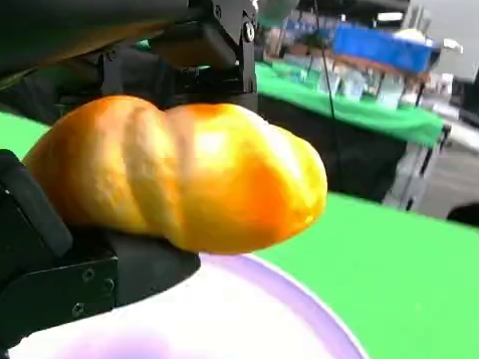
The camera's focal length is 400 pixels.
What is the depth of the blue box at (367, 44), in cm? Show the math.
Real size ≈ 23.4 cm
Edges: (334, 36), (429, 60)
Size in pixels = sqrt((429 - 334)^2 + (60 - 36)^2) = 98 px
Depth = focal length * real size / size in pixels = 400 * 23.4 / 98 = 95.5 cm
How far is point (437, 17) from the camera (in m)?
1.331
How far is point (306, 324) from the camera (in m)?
0.233
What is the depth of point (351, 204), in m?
0.495
